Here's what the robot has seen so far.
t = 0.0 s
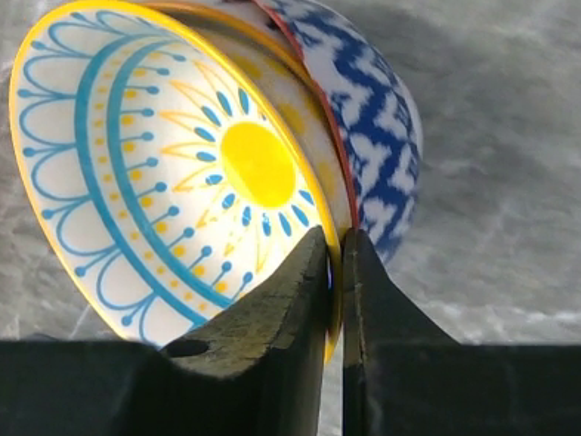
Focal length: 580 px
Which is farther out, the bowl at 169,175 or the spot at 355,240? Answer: The bowl at 169,175.
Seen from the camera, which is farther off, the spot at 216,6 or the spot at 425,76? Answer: The spot at 425,76.
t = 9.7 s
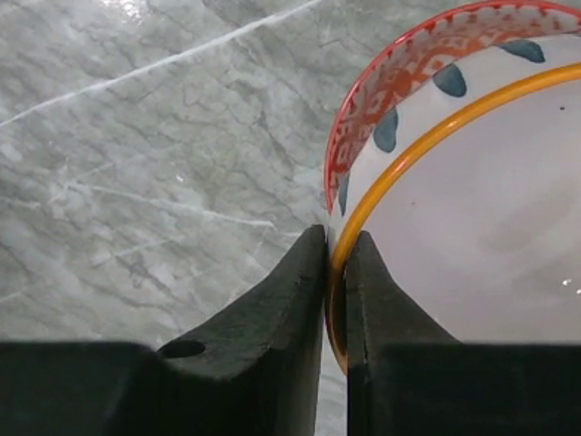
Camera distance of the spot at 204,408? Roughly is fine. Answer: 0.05 m.
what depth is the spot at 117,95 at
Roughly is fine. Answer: 0.25 m.
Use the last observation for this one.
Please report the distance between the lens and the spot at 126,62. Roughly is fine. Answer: 0.24 m.
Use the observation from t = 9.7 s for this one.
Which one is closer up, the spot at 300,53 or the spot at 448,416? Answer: The spot at 448,416.
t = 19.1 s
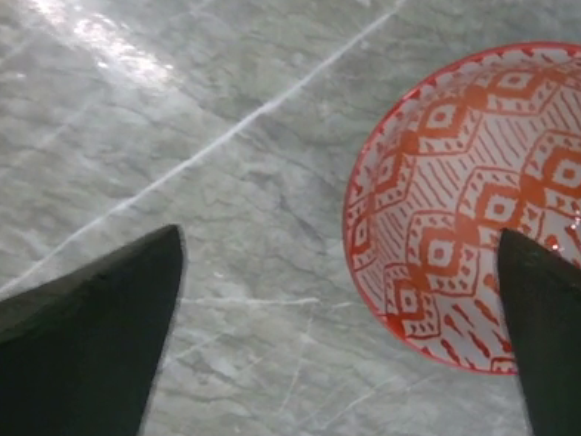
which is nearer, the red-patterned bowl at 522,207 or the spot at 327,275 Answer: The red-patterned bowl at 522,207.
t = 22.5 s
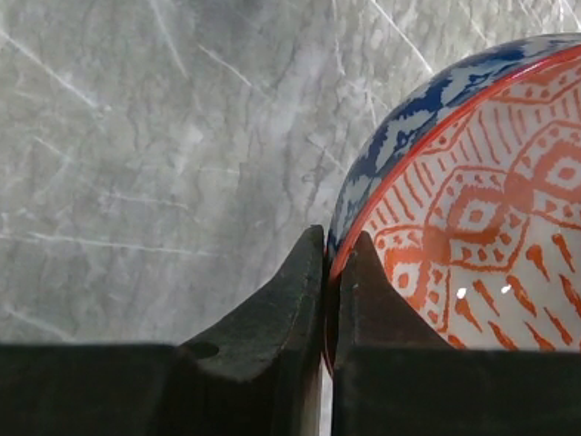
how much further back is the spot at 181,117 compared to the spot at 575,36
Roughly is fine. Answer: 0.15 m.
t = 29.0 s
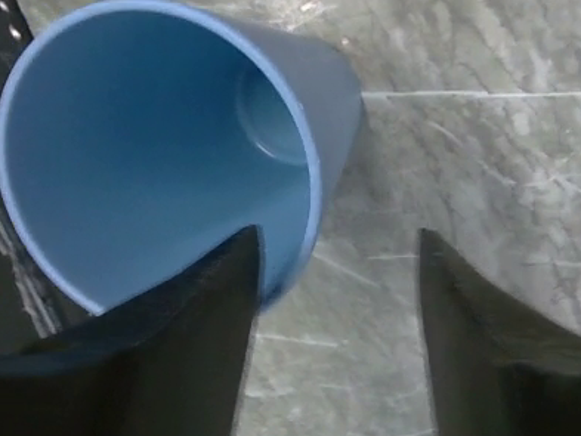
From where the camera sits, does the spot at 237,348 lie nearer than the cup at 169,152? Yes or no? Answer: Yes.
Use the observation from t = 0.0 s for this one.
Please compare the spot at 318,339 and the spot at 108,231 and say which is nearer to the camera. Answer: The spot at 318,339.
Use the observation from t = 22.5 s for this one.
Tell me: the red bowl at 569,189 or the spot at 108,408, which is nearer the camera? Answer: The spot at 108,408.
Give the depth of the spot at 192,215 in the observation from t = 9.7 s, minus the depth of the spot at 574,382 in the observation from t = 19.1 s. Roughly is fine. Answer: 0.18 m.
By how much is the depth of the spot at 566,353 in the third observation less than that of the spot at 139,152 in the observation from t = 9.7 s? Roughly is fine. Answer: 0.17 m.
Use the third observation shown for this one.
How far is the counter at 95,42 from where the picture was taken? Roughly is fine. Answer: 0.23 m.
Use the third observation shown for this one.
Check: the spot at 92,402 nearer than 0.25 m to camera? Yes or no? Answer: Yes.
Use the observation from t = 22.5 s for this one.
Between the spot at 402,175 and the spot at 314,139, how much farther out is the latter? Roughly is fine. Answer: 0.14 m.
